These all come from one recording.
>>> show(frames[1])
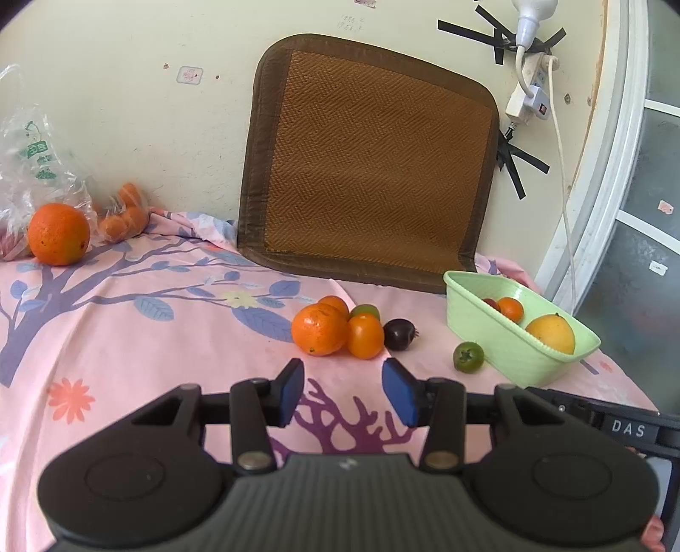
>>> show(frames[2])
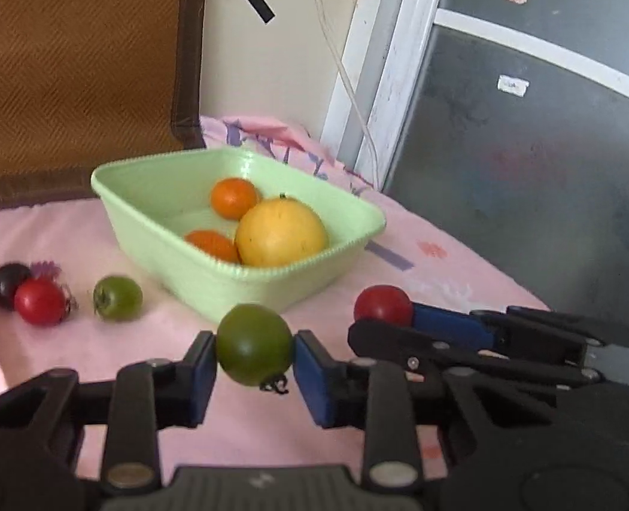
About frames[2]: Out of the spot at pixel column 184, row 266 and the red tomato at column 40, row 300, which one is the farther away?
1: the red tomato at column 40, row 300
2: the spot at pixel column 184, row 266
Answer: 2: the spot at pixel column 184, row 266
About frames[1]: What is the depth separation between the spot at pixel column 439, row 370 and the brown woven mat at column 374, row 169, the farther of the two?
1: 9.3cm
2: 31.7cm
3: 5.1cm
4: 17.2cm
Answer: 4: 17.2cm
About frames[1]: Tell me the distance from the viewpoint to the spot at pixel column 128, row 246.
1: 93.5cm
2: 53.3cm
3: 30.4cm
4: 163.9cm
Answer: 3: 30.4cm
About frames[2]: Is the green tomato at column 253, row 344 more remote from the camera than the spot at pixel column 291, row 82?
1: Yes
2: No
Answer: 2: No
